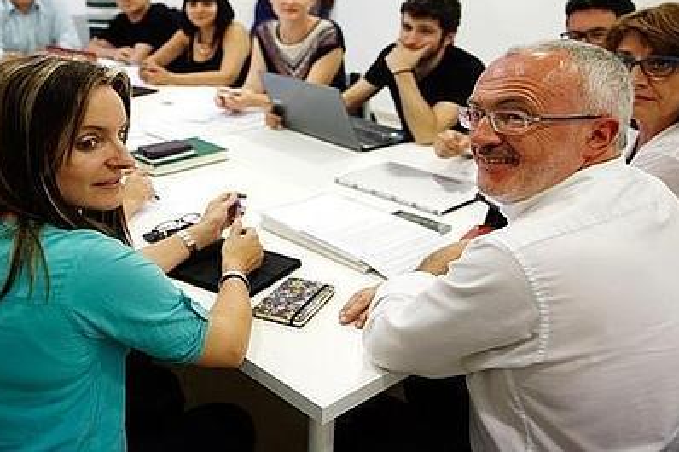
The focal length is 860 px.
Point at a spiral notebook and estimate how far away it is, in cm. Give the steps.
Location: (412, 186)
Endpoints: (336, 178), (476, 197)
Span in pixels = √((476 - 336)² + (197 - 178)²) = 141 px
Physical span ≈ 28.3 cm
Distance from the camera = focal length × physical span / span in pixels = 860 × 28.3 / 141 = 172.6 cm
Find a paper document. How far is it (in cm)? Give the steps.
Location: (355, 232)
Endpoints: (263, 212), (451, 243)
Span in pixels = √((451 - 263)² + (243 - 212)²) = 191 px
Physical span ≈ 32.8 cm
Distance from the camera = focal length × physical span / span in pixels = 860 × 32.8 / 191 = 147.7 cm
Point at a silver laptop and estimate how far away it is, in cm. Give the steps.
Location: (326, 115)
Endpoints: (263, 84), (405, 140)
Span in pixels = √((405 - 263)² + (140 - 84)²) = 153 px
Physical span ≈ 36.8 cm
Distance from the camera = focal length × physical span / span in pixels = 860 × 36.8 / 153 = 206.8 cm
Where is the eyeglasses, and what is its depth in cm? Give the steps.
Location: (514, 120)
Endpoints: (458, 120), (603, 116)
Span in pixels = √((603 - 458)² + (120 - 116)²) = 145 px
Physical span ≈ 19.8 cm
Distance from the camera = focal length × physical span / span in pixels = 860 × 19.8 / 145 = 117.4 cm
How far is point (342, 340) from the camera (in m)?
1.198
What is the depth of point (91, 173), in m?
1.108
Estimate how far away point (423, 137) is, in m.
2.052
